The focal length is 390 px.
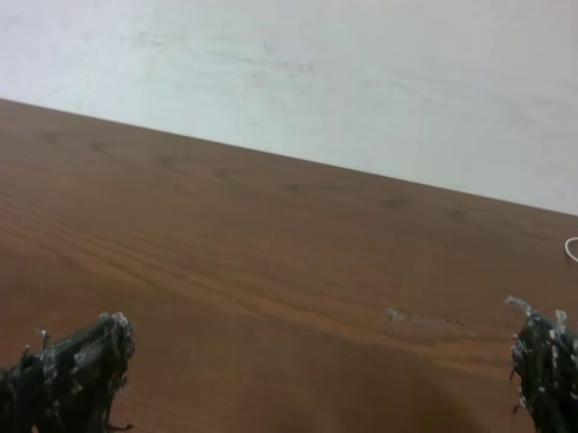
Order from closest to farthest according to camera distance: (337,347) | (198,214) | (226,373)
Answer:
(226,373) < (337,347) < (198,214)

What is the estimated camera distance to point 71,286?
1.150 feet

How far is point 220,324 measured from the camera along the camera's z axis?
326 millimetres

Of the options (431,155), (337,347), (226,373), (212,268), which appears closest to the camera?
(226,373)

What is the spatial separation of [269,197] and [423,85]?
0.884 feet

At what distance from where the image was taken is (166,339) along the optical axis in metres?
0.309

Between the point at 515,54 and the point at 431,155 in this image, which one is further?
the point at 431,155

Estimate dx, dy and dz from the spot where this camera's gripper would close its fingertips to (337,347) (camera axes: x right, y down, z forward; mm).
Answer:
(34, 71, 220)

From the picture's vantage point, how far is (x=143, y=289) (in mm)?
354

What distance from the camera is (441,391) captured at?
0.285 meters

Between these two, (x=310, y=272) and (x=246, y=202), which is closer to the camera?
(x=310, y=272)

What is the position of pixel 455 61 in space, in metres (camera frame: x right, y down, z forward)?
(0.227, -0.210, 0.514)

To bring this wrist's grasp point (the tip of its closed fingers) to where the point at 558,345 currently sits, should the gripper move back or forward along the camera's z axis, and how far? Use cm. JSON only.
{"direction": "back", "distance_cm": 1.9}

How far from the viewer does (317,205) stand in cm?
51.4

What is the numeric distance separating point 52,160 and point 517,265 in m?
0.614

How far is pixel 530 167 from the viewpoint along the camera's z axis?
551 millimetres

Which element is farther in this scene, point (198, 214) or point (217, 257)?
point (198, 214)

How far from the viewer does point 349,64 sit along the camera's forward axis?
1.807 ft

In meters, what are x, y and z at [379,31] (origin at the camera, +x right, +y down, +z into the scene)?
(0.124, -0.251, 0.522)

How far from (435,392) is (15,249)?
0.396 metres

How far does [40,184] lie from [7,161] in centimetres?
9.0

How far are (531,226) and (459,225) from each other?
0.361ft

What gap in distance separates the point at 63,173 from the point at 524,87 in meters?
0.623

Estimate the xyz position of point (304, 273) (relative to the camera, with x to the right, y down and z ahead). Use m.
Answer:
(0.016, 0.057, 0.391)

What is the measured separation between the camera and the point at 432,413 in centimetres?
27.0

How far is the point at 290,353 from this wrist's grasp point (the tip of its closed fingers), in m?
0.224

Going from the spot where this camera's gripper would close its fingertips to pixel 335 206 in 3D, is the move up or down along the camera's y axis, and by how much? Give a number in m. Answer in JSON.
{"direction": "up", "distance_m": 0.048}
